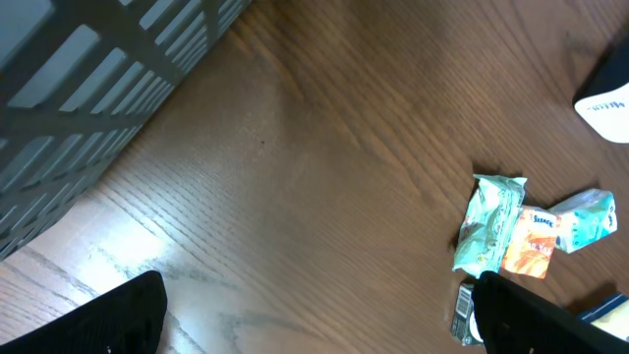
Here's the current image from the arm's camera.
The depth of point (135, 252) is 28.3 cm.
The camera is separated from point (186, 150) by 28.2 cm.
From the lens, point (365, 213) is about 32.9 cm away.
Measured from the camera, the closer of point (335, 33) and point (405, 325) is point (335, 33).
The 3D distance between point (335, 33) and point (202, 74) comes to 12.8 cm.
